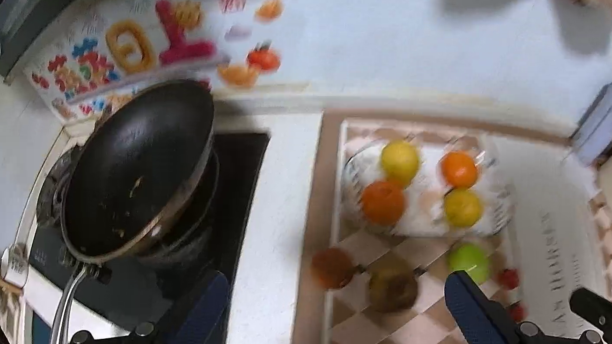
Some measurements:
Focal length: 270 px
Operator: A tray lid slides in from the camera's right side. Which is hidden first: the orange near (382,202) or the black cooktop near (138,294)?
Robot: the orange
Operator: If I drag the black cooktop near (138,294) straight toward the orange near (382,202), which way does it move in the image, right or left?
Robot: right
